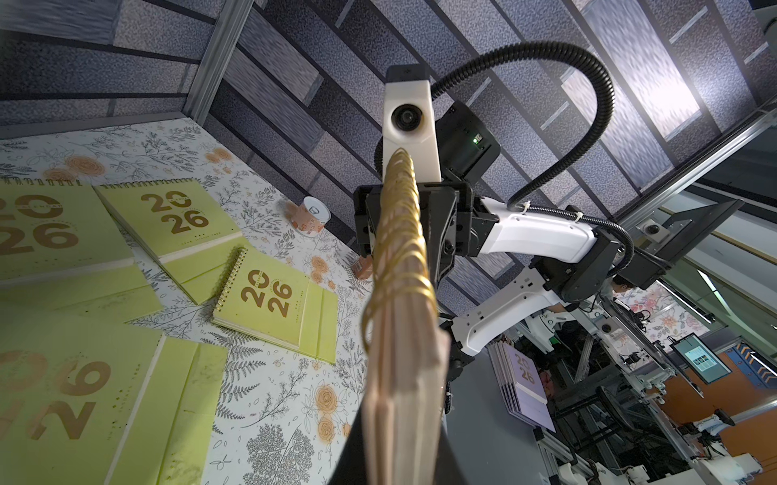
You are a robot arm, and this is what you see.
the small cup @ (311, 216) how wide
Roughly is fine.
roughly 7 centimetres

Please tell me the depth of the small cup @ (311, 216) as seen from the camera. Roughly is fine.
roughly 64 centimetres

